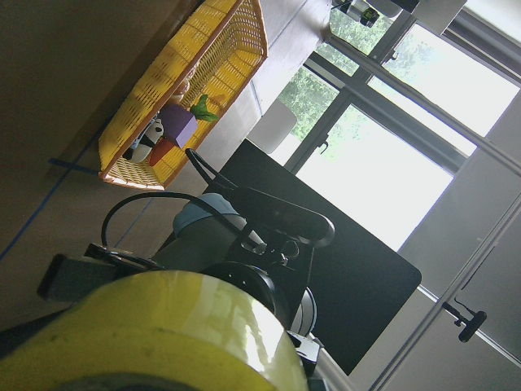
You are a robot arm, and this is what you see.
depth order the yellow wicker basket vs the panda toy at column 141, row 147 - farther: the yellow wicker basket
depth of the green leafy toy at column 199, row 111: 80.6 centimeters
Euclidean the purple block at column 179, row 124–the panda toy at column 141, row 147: 9.5 centimeters
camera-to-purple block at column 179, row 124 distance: 71.9 centimeters
